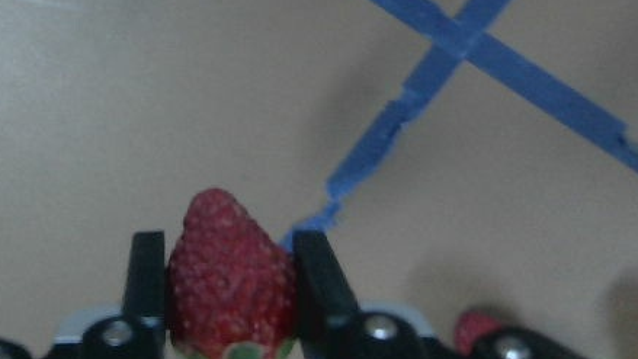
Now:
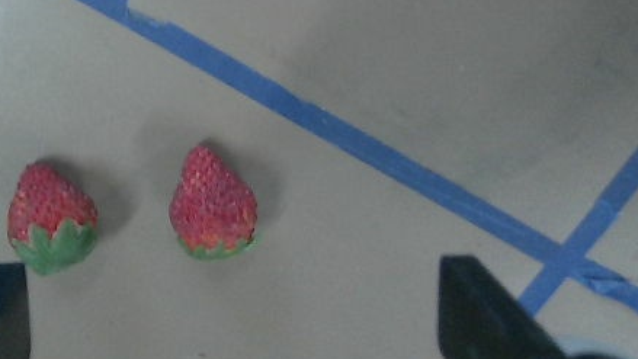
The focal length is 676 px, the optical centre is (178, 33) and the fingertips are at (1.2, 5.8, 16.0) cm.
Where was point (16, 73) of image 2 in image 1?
[464, 202]
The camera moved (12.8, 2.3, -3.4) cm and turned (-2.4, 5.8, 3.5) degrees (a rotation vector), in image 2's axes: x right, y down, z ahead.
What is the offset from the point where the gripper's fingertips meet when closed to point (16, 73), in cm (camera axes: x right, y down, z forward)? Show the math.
In image 1: (464, 202)
Lens distortion: small
With the camera's turn undone = (464, 202) rotated by (2.4, -5.8, -3.5) degrees = (393, 152)
Disparity in x = 393 - 16 = 377 px
Pixels from centre = 393 - 178 = 215 px
Depth = (focal length * move right - pixels from centre * move ahead) / disparity = (676 * 12.8 - 215 * (-3.4)) / 377 = (8652.8 - (-731)) / 377 = 9383.8 / 377 = 24.9 cm
Right of the camera = (x - centre x) * depth / focal length = (16 - 178) * 24.9 / 676 = -6.0 cm
Down from the camera = (y - centre y) * depth / focal length = (73 - 33) * 24.9 / 676 = 1.5 cm
From the fingertips = (right, down, depth) - fingertips = (-6.0, 1.5, 24.9) - (1.2, 5.8, 16.0) = (-7.2, -4.3, 8.9) cm
Is that point where the fingertips would close? no
